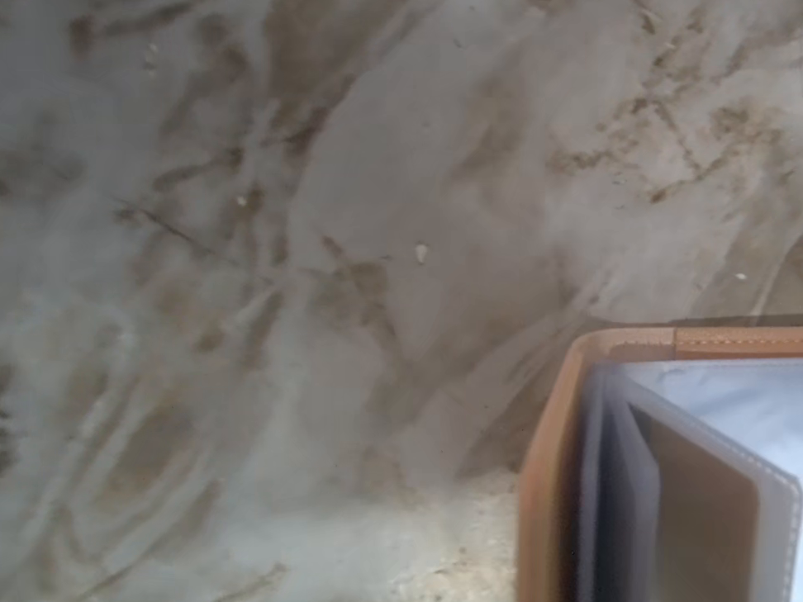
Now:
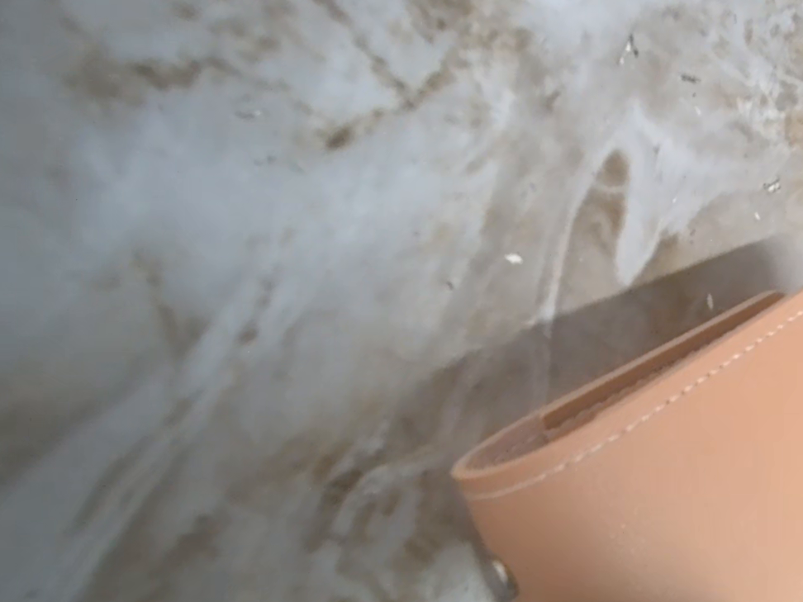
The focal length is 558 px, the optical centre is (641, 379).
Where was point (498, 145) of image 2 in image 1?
[746, 204]
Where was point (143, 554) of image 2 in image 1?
[529, 402]
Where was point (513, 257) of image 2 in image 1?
[741, 275]
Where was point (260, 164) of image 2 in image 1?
[617, 209]
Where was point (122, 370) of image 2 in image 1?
[539, 308]
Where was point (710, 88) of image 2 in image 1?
out of view
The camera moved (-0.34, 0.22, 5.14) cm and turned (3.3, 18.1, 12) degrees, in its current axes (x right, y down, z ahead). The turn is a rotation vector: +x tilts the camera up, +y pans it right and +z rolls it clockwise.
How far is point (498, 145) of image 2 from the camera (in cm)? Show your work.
In image 1: (746, 204)
Lens distortion: small, but non-square pixels can throw off triangulation
Depth by eye ≈ 8.8 cm
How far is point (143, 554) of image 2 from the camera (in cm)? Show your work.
In image 1: (529, 402)
Lens distortion: small, but non-square pixels can throw off triangulation
Depth by eye ≈ 6.9 cm
